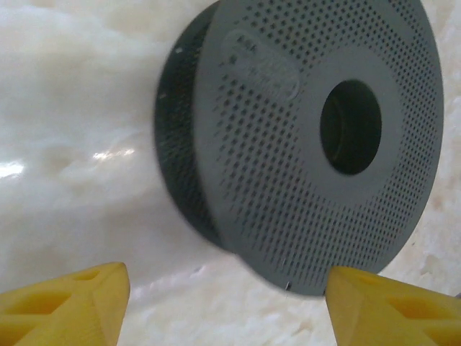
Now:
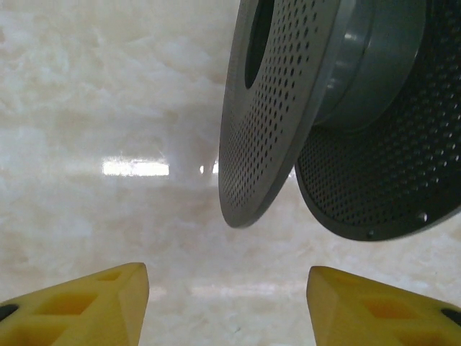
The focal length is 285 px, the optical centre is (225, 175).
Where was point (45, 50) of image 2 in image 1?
out of view
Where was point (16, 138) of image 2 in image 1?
out of view
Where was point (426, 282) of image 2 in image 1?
[277, 311]
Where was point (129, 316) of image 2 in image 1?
on the gripper
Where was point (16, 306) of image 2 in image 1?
on the gripper
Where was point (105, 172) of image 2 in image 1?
out of view
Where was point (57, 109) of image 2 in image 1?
out of view
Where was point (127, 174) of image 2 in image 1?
out of view
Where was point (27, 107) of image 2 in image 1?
out of view
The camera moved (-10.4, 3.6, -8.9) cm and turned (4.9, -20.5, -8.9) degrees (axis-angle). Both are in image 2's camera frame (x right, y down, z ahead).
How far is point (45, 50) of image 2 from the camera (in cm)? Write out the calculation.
In image 1: out of view, so can't triangulate
Estimated depth: about 22.6 cm
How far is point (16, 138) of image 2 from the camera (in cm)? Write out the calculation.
In image 1: out of view, so can't triangulate
Estimated depth: about 22.7 cm
